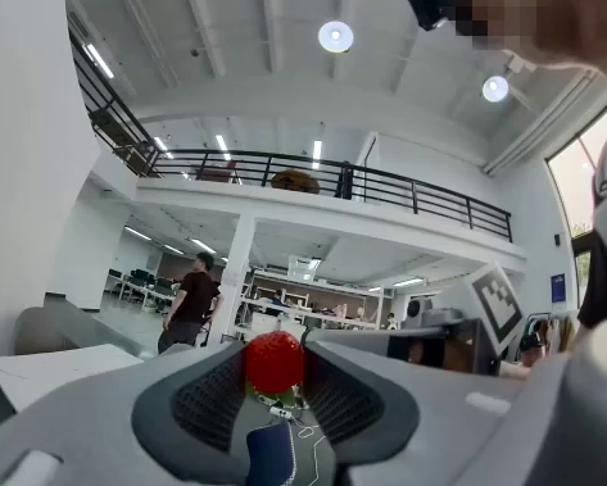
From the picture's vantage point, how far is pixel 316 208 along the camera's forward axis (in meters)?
2.898

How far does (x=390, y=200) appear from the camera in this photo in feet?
11.225

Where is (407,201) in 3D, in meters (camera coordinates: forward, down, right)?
(3.451, -0.770, 1.953)

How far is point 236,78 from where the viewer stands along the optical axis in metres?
3.968

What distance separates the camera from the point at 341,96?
155.60 inches

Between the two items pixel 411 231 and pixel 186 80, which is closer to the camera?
pixel 411 231

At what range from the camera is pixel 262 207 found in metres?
2.866

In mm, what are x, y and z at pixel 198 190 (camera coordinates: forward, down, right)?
(2821, -877, -1691)

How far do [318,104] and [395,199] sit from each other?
2679 millimetres

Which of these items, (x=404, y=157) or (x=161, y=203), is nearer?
(x=161, y=203)

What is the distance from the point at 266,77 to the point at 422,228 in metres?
4.936

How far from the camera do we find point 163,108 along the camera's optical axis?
12.169 feet

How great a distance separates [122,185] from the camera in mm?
2514

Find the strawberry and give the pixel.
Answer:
(275, 363)

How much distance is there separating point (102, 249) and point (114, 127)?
282.0 centimetres

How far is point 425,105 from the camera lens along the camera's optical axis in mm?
4086

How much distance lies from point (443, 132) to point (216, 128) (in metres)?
6.543
